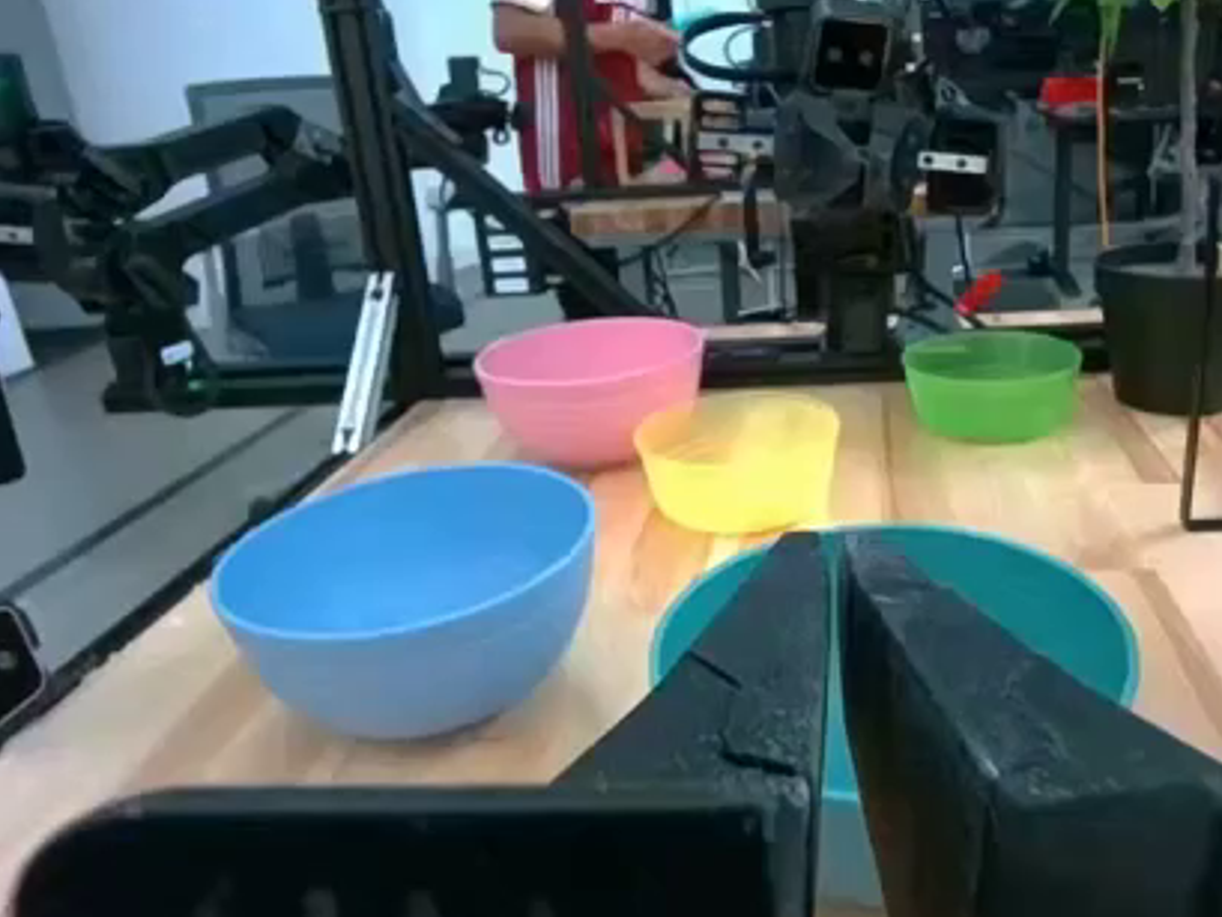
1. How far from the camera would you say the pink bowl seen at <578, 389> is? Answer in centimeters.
about 58.0 cm
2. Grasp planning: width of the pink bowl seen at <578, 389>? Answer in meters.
about 0.130 m
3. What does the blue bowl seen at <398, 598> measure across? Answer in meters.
about 0.126 m
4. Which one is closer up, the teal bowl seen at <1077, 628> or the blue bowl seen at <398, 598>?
the teal bowl
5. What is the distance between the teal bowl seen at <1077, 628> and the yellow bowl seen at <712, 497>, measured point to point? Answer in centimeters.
about 25.1 cm
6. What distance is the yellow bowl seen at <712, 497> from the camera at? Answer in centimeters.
about 52.9 cm
